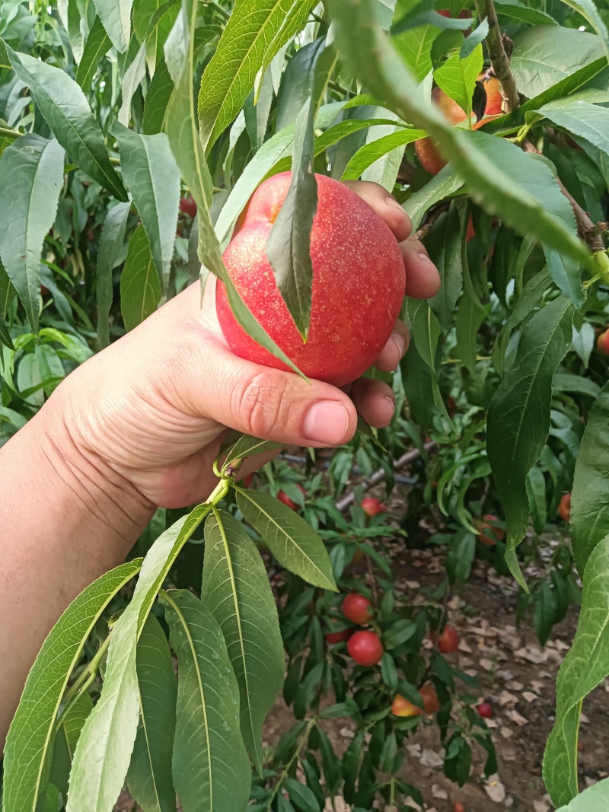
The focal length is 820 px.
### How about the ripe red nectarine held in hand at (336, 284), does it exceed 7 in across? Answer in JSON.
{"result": false}

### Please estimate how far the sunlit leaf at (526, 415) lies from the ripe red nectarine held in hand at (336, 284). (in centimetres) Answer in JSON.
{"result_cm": 11.4}

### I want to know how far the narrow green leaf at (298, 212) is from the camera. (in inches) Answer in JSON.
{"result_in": 9.0}

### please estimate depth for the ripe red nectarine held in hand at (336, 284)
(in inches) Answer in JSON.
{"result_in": 11.7}

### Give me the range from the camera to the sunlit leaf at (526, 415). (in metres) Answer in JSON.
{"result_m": 0.355}

